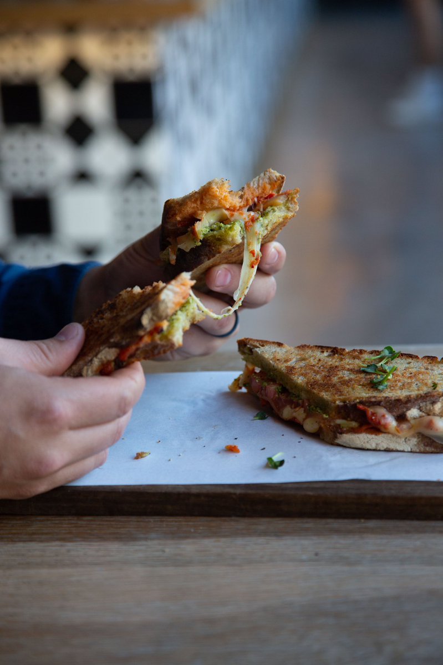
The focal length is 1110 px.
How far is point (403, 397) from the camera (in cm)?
52.8
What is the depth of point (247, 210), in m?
0.593
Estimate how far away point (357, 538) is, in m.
0.476
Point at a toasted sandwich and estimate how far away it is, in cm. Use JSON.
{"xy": [224, 227], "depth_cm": 57.0}
